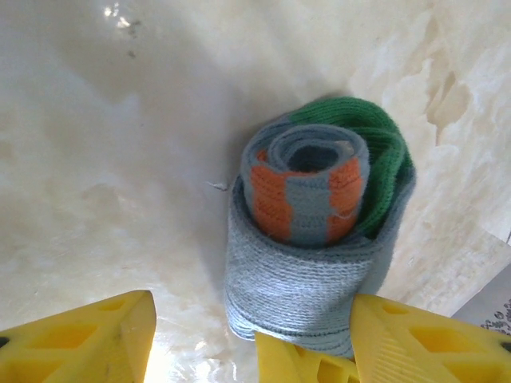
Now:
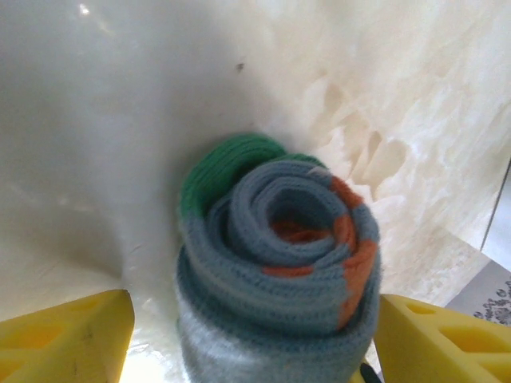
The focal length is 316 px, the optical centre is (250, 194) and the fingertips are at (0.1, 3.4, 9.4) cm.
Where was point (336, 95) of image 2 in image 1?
[434, 29]
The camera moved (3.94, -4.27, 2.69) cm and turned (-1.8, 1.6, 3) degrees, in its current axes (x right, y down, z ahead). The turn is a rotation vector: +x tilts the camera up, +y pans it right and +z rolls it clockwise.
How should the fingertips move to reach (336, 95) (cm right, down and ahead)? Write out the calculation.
In image 1: (434, 29)
Lens distortion: small
Without the rotation = (434, 29) rotated by (1.8, -1.6, -3) degrees = (416, 10)
Parallax in y = 10 − 95 = -85 px
Pixels from centre = 10 − 194 = -184 px
Depth = (focal length × move down − pixels from centre × move ahead) / parallax = (316 × (-4.27) − (-184) × 2.69) / (-85) = (-1349.32 − (-494.96)) / (-85) = -854.36 / (-85) = 10.1 cm
Right of the camera = (x − centre x) × depth / focal length = (336 − 250) × 10.1 / 316 = 2.7 cm
Down from the camera = (y − centre y) × depth / focal length = (95 − 194) × 10.1 / 316 = -3.2 cm
Offset = (right, down, depth) − fingertips = (2.7, -3.2, 10.1) − (0.1, 3.4, 9.4) = (2.6, -6.6, 0.7) cm
Between the fingers? no
